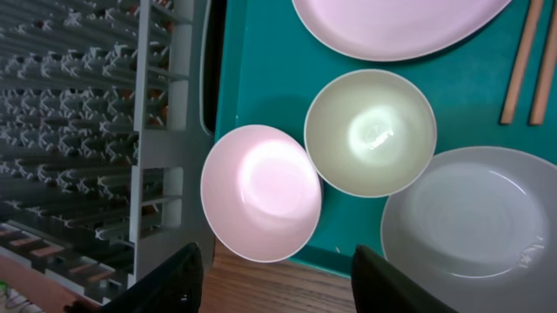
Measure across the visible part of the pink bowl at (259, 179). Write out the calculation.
Physical span ≈ 11.9 cm
Opposite edges: (261, 125), (261, 262)
Span in the image = 262 - 125 = 137 px
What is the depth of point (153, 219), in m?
0.257
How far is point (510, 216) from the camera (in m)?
0.205
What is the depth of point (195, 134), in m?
0.287
